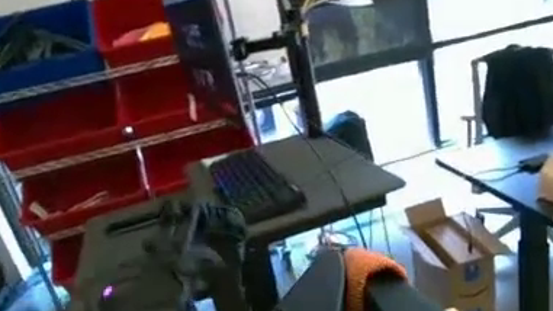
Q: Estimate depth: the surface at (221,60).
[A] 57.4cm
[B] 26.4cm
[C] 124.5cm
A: [C]
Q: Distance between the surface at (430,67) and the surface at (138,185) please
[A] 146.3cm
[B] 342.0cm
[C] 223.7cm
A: [C]
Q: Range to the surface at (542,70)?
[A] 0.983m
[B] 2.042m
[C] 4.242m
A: [B]
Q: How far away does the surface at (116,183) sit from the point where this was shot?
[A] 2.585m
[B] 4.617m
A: [A]
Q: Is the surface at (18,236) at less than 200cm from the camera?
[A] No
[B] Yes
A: [A]
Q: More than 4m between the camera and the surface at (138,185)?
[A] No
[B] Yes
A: [A]
